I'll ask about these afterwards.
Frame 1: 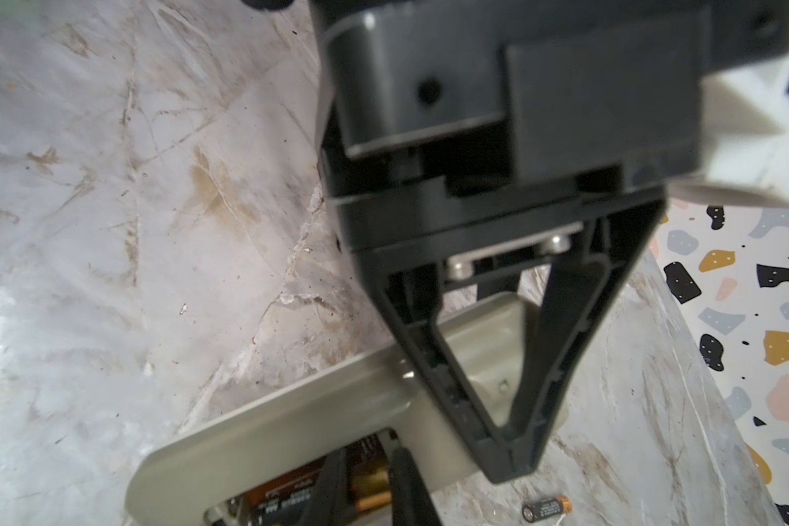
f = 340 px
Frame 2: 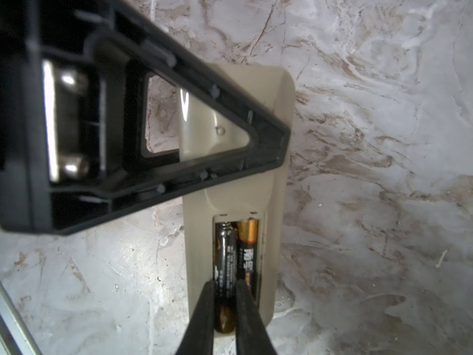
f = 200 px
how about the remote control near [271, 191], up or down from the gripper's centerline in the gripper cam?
up
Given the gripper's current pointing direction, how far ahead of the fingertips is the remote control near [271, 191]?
0.014m
